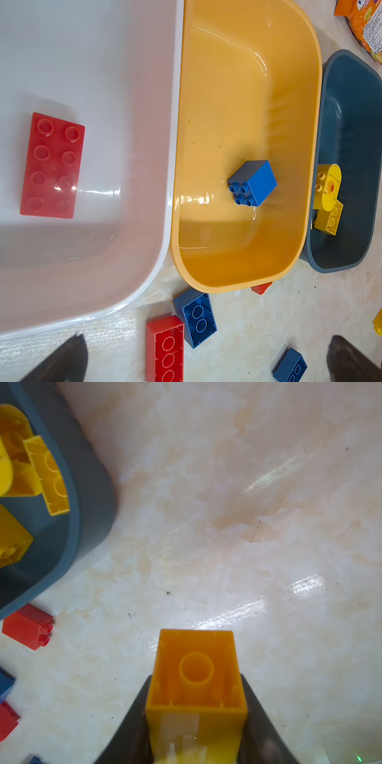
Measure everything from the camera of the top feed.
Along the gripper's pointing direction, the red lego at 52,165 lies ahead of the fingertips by 105 millimeters.
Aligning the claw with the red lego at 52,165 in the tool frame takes 104 millimeters to the left and 34 millimeters up.
